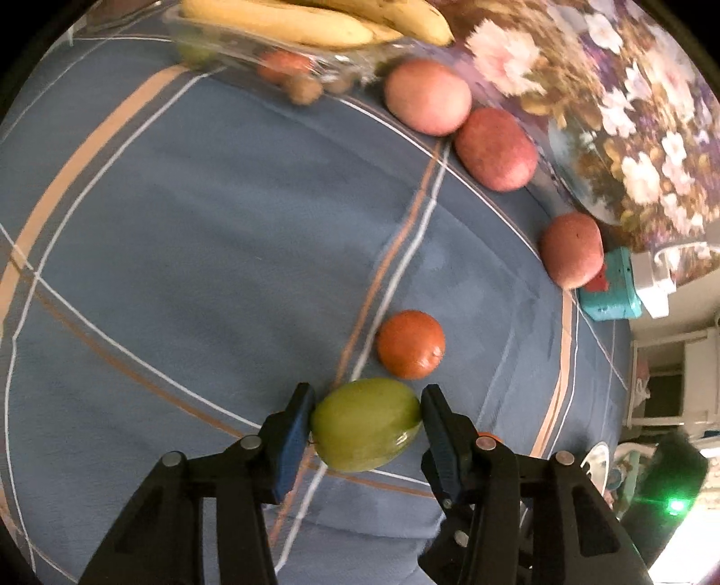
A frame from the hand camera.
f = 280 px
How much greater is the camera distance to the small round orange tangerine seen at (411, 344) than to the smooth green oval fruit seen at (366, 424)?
3.3 cm
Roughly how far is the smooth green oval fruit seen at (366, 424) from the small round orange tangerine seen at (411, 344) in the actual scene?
4.8 cm
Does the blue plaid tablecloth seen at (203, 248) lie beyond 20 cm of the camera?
no
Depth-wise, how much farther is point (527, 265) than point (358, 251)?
7.0 cm
